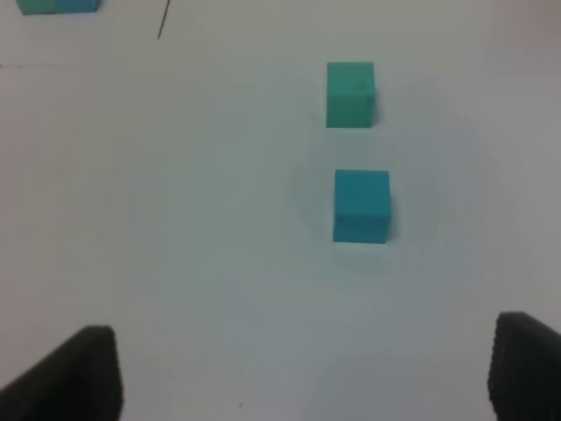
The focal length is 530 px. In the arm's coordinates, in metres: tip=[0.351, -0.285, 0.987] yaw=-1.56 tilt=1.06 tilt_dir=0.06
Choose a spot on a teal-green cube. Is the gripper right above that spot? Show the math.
Teal-green cube: at (351, 85)
Spot straight below the gripper: below the image
Gap right in the image ≈ 0.052 m
Gap up in the image ≈ 0.309 m
Image right, in the arm's axes = (cos(yaw), sin(yaw)) = (cos(-1.56), sin(-1.56)) = (0.011, -1.000)
Image up, in the arm's axes = (-sin(yaw), cos(yaw)) = (1.000, 0.011)
Move = gap right · image right + gap up · image up = 0.052 · (0.011, -1.000) + 0.309 · (1.000, 0.011) = (0.310, -0.049) m
Goal = tip + move = (0.351, -0.285) + (0.310, -0.049) = (0.661, -0.334) m
Distance to move = √(0.310² + (-0.049)²) = 0.314 m
Lined up (within 0.02 m)? 0.314 ≥ 0.02, so no
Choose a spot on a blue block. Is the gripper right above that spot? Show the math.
Blue block: at (363, 201)
Spot straight below the gripper: below the image
Gap right in the image ≈ 0.050 m
Gap up in the image ≈ 0.189 m
Image right, in the arm's axes = (cos(yaw), sin(yaw)) = (cos(-1.56), sin(-1.56)) = (0.011, -1.000)
Image up, in the arm's axes = (-sin(yaw), cos(yaw)) = (1.000, 0.011)
Move = gap right · image right + gap up · image up = 0.050 · (0.011, -1.000) + 0.189 · (1.000, 0.011) = (0.190, -0.048) m
Goal = tip + move = (0.351, -0.285) + (0.190, -0.048) = (0.541, -0.333) m
Distance to move = √(0.190² + (-0.048)²) = 0.196 m
Lined up (within 0.02 m)? 0.196 ≥ 0.02, so no
